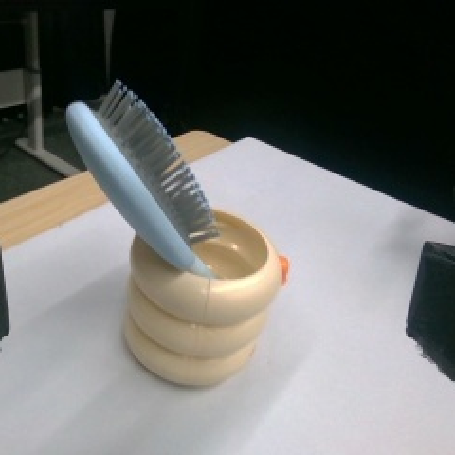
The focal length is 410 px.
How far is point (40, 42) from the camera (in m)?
2.06
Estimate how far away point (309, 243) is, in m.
0.47
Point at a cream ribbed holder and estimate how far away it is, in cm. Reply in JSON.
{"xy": [196, 315], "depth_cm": 24.9}
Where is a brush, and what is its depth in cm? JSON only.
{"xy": [129, 154], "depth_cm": 18.2}
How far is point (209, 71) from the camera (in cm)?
145.0
